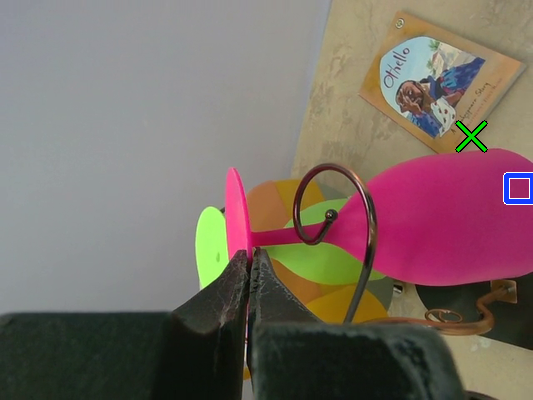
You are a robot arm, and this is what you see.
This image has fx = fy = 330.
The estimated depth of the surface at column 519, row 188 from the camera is 16.4 centimeters.
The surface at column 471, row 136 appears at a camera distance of 40.0 centimeters.
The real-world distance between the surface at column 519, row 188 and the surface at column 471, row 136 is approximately 27.5 centimeters.
